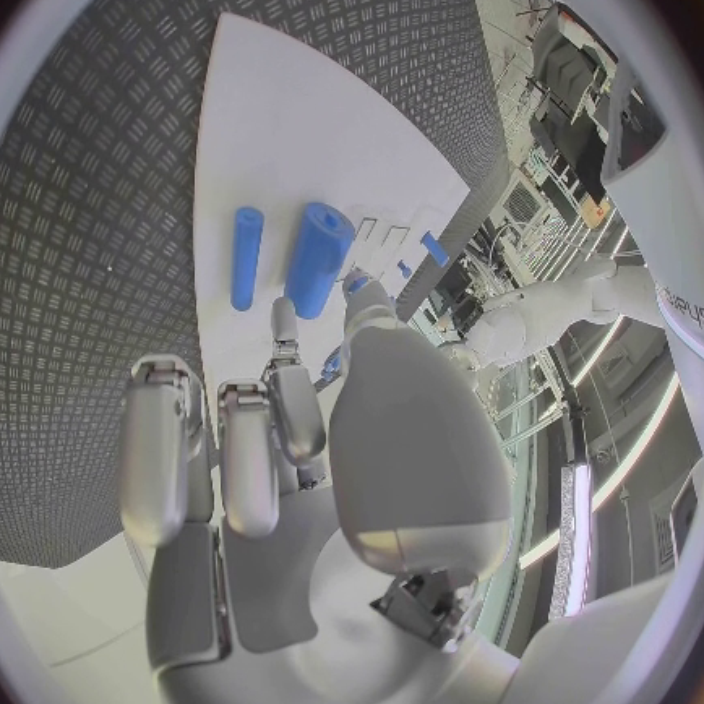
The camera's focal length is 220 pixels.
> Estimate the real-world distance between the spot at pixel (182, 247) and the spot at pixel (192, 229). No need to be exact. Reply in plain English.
distance from the spot at pixel (182, 247) to the spot at pixel (192, 229) is roughly 1 centimeter
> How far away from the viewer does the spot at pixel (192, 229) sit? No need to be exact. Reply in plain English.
The scene depth at the spot at pixel (192, 229) is 8 centimeters.
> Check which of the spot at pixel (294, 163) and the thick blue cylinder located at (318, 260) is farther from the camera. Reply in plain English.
Looking at the spot at pixel (294, 163) and the thick blue cylinder located at (318, 260), the one further back is the thick blue cylinder located at (318, 260).
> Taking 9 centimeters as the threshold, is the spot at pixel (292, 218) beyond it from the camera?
Yes.
